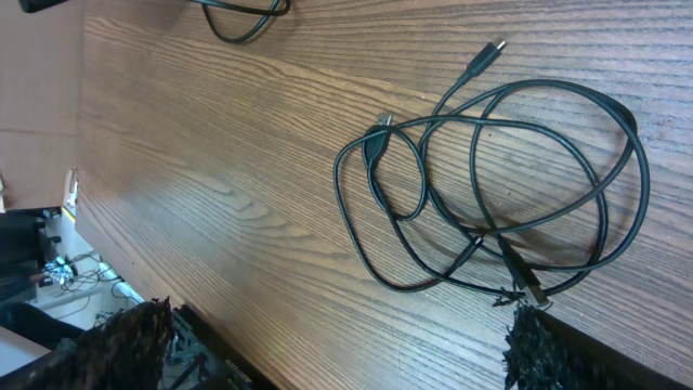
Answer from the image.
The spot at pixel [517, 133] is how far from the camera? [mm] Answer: 252 mm
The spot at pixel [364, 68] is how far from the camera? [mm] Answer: 317 mm
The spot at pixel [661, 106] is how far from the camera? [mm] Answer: 207 mm
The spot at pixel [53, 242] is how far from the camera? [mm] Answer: 3494 mm
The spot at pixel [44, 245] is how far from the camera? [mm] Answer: 3463 mm
